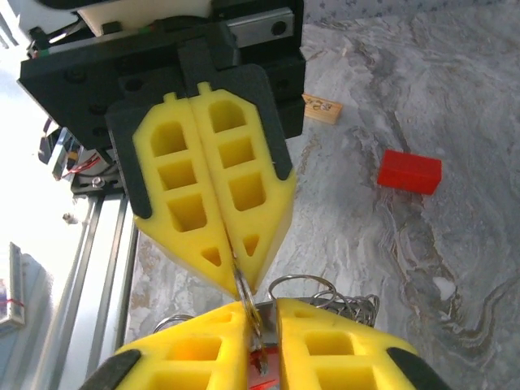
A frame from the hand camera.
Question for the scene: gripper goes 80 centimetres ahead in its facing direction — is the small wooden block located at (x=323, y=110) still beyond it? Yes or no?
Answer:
No.
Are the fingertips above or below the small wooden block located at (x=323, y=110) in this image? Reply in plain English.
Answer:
The fingertips appear below the small wooden block located at (x=323, y=110) in the image.
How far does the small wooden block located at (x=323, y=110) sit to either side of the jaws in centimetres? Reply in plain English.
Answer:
8.5 centimetres right, approximately.
